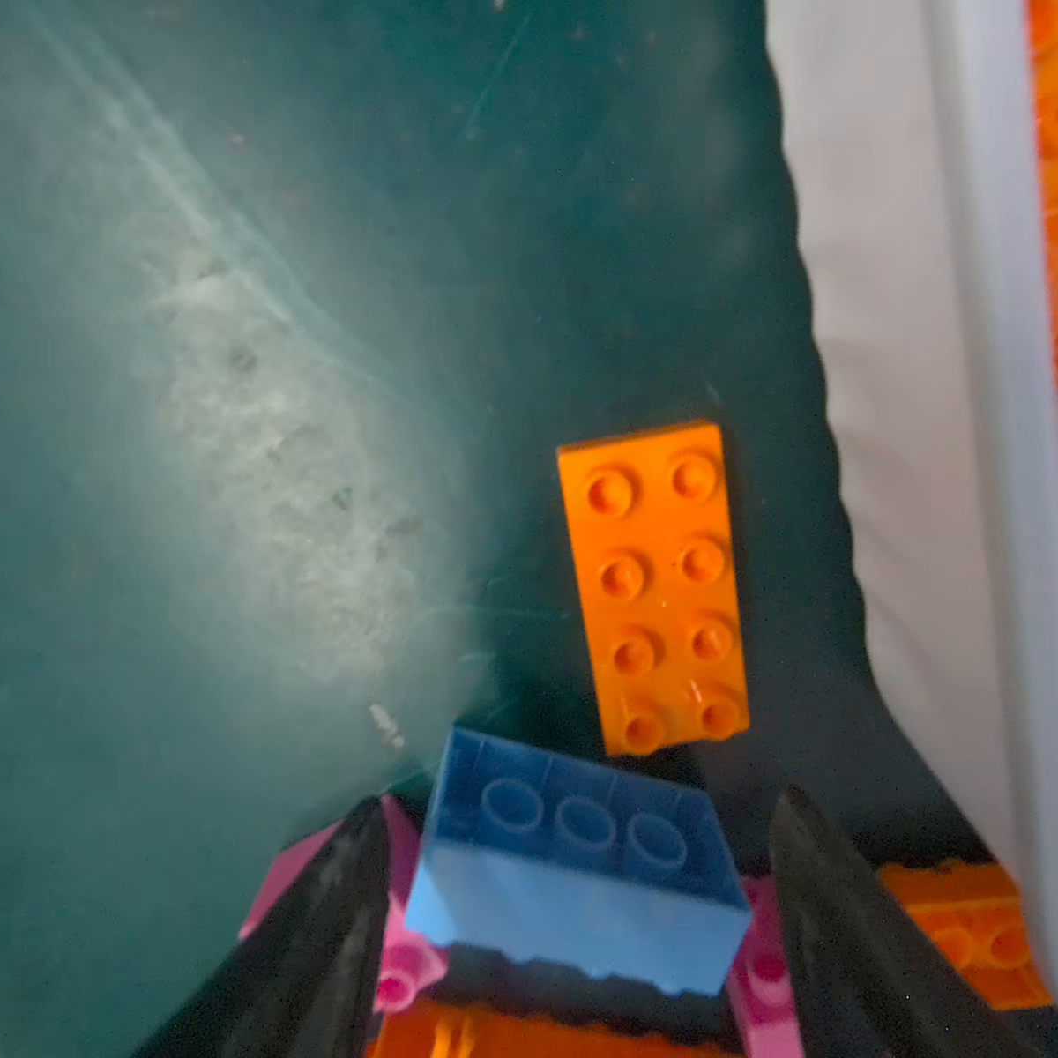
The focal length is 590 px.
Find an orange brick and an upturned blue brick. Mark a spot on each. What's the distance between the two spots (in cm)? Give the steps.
Orange brick: pixel (651, 585), depth ≈ 12.0 cm
Upturned blue brick: pixel (577, 877), depth ≈ 11.3 cm
Difference across the image ≈ 5.3 cm
Depth difference = 12.0 - 11.3 = 0.7 cm
Distance = √(difference across the image² + depth difference²) = √(5.3² + 0.7²) = 5.3 cm
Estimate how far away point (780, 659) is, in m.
0.137
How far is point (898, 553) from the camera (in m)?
0.106
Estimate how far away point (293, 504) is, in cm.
12.2
